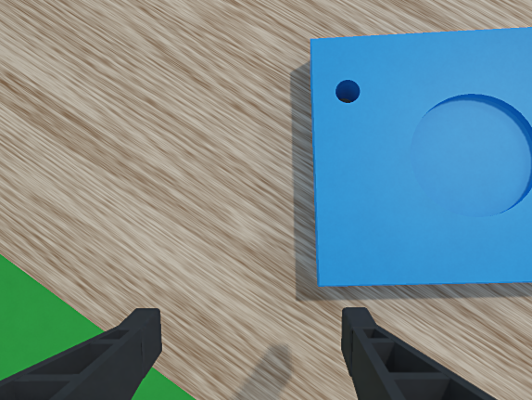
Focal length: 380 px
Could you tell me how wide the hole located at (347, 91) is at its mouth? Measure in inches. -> 0.4 inches
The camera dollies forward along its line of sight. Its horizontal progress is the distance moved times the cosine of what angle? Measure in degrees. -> 78°
